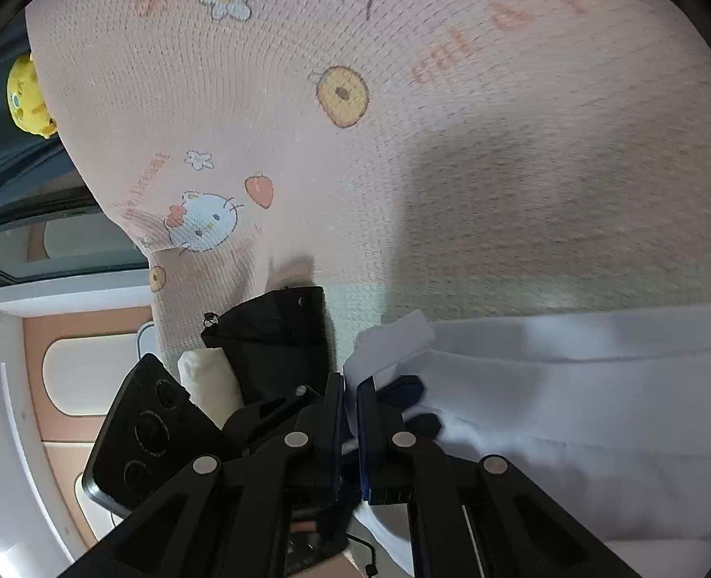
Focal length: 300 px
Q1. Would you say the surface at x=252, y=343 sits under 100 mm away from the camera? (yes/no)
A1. no

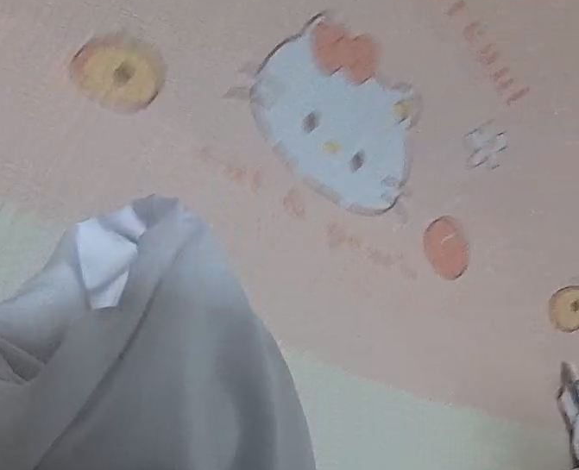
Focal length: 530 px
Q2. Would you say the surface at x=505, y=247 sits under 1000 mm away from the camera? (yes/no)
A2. yes

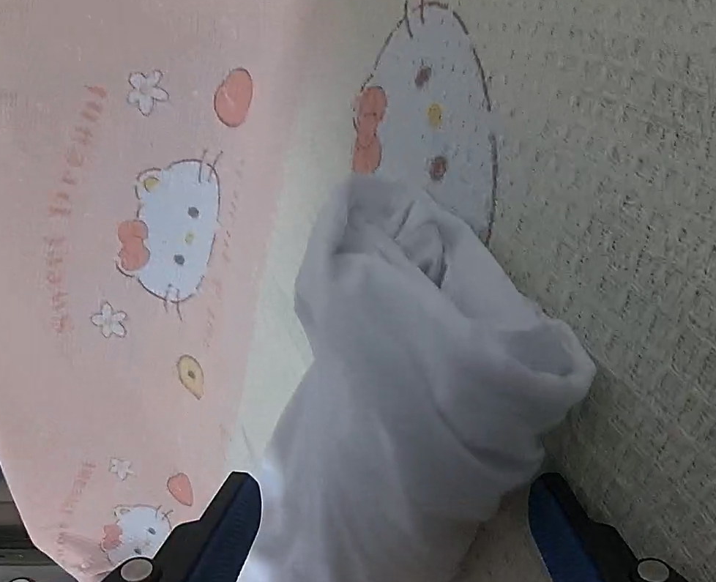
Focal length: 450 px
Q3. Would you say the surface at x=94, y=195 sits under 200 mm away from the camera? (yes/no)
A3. no

